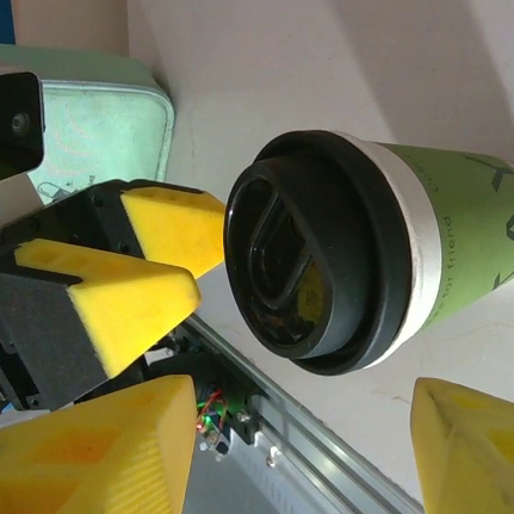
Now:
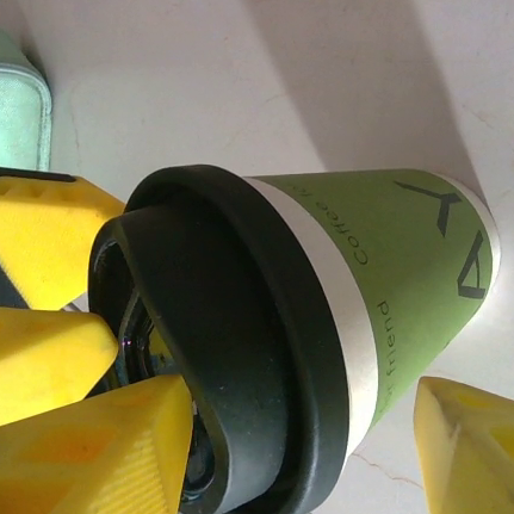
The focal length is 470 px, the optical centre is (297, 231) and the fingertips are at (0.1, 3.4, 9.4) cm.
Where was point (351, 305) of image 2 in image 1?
[425, 211]
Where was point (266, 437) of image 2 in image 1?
[356, 285]
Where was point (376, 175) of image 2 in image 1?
[448, 151]
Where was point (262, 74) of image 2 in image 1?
[356, 86]
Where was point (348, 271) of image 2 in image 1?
[424, 192]
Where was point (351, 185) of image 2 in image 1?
[427, 149]
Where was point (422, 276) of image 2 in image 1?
[477, 211]
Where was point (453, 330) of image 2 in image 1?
[502, 269]
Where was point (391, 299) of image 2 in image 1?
[454, 218]
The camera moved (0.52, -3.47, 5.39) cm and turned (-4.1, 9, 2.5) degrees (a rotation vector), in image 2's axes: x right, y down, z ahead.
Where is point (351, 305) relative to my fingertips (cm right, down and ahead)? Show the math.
Same point in image 1: (425, 211)
Lens distortion: small
Without the rotation = (425, 211) rotated by (4.1, -9, -2.5) degrees = (347, 174)
Parallax in y = 174 − 305 = -131 px
Pixels from centre = 174 − 231 = -57 px
Depth = (focal length × move down − pixels from centre × move ahead) / parallax = (470 × (-3.47) − (-57) × 5.39) / (-131) = (-1630.9 − (-307.23)) / (-131) = -1323.67 / (-131) = 10.1 cm
Right of the camera = (x − centre x) × depth / focal length = (351 − 297) × 10.1 / 470 = 1.2 cm
Down from the camera = (y − centre y) × depth / focal length = (305 − 231) × 10.1 / 470 = 1.6 cm
Offset = (right, down, depth) − fingertips = (1.2, 1.6, 10.1) − (0.1, 3.4, 9.4) = (1.1, -1.8, 0.7) cm
If I closed now, would that point be between the fingertips? maybe
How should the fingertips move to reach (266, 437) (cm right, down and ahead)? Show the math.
Same point in image 1: (356, 285)
Lens distortion: small
Without the rotation = (356, 285) rotated by (4.1, -9, -2.5) degrees = (283, 250)
Parallax in y = 250 − 437 = -187 px
Pixels from centre = 250 − 231 = 19 px
Depth = (focal length × move down − pixels from centre × move ahead) / parallax = (470 × (-3.47) − 19 × 5.39) / (-187) = (-1630.9 − 102.41) / (-187) = -1733.31 / (-187) = 9.3 cm
Right of the camera = (x − centre x) × depth / focal length = (266 − 297) × 9.3 / 470 = -0.6 cm
Down from the camera = (y − centre y) × depth / focal length = (437 − 231) × 9.3 / 470 = 4.1 cm
Offset = (right, down, depth) − fingertips = (-0.6, 4.1, 9.3) − (0.1, 3.4, 9.4) = (-0.7, 0.7, -0.1) cm
If I closed now, would that point be between the fingertips? yes
